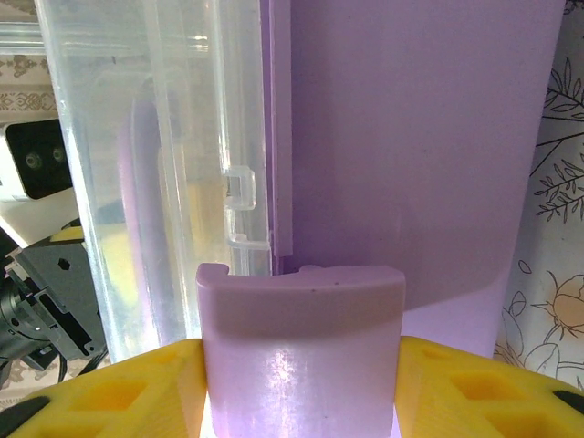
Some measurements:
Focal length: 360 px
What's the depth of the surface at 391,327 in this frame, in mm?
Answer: 77 millimetres
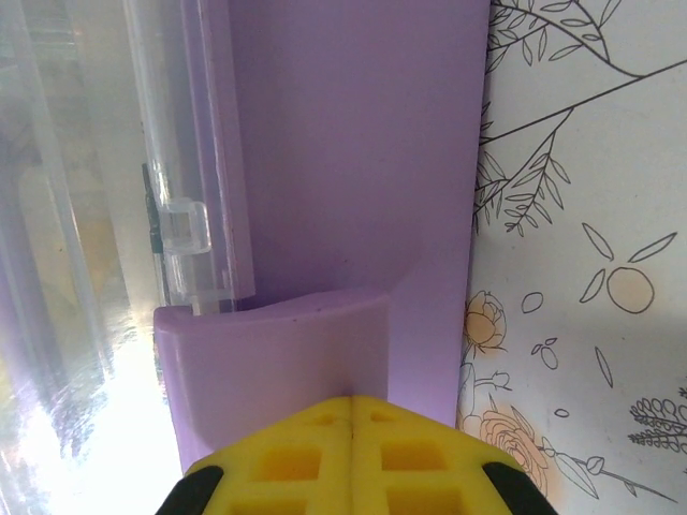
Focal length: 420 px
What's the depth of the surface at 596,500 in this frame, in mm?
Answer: 94 millimetres
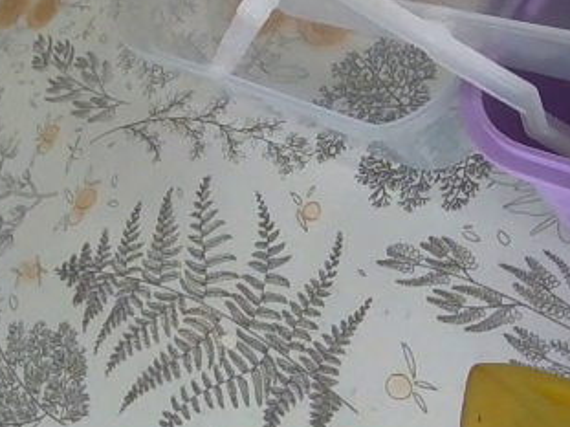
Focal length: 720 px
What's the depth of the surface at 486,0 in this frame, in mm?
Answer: 184 millimetres
